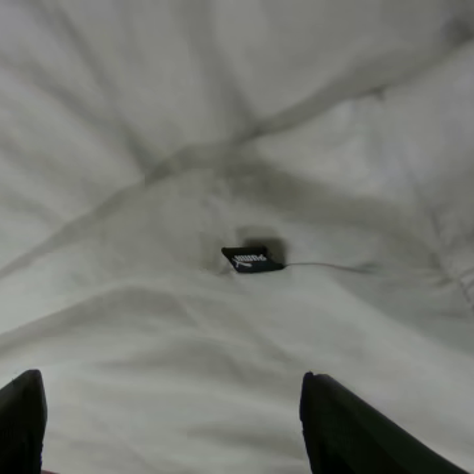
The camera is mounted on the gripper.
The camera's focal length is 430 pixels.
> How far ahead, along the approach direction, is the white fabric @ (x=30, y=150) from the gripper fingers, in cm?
~11.8 centimeters
